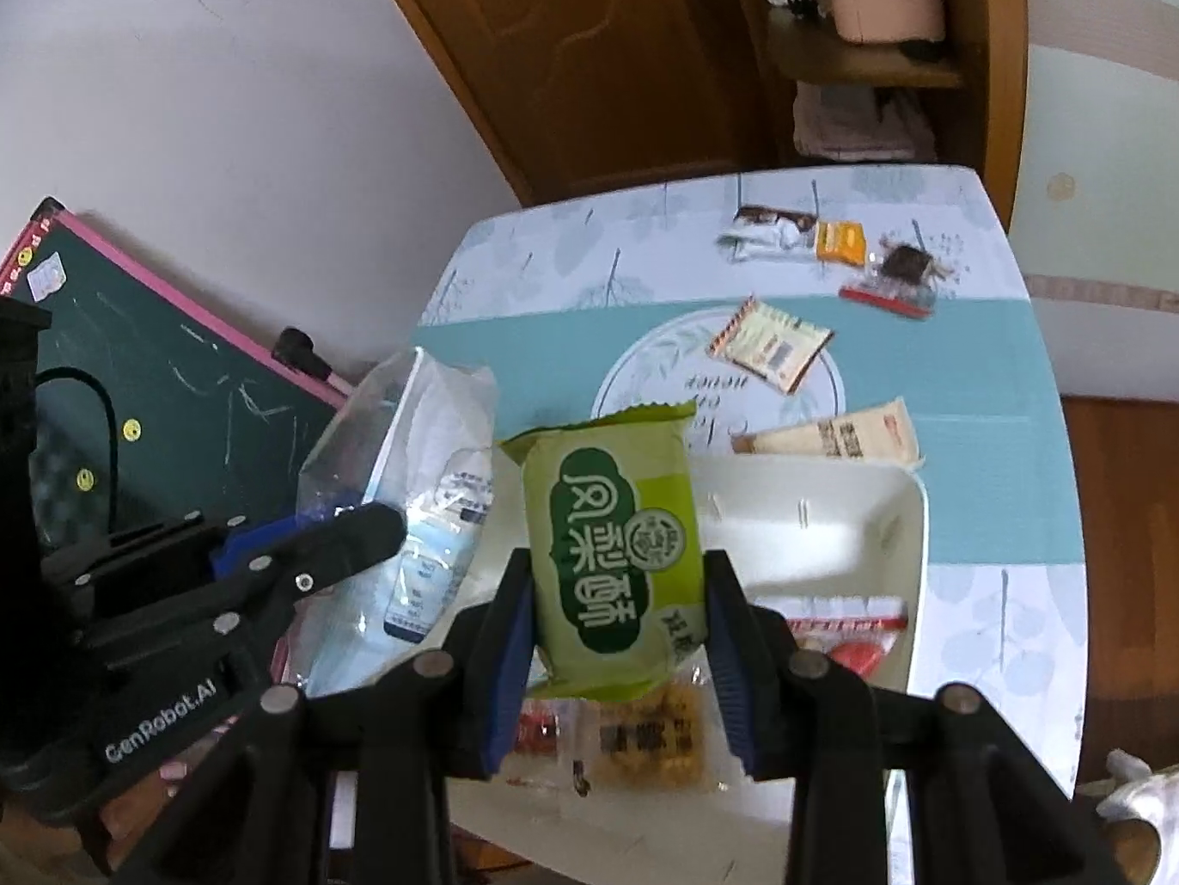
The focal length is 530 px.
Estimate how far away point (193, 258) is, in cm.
70.2
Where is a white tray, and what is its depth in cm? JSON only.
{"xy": [890, 513], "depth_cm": 27.6}
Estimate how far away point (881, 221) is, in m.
0.441
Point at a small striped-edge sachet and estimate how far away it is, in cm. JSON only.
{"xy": [772, 343], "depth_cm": 39.9}
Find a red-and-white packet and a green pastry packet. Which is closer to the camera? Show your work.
Red-and-white packet: at (848, 613), depth ≈ 24.1 cm
Green pastry packet: at (611, 523), depth ≈ 11.2 cm
Compare the depths: 11.2 < 24.1
Answer: green pastry packet
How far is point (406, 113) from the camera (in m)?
1.128
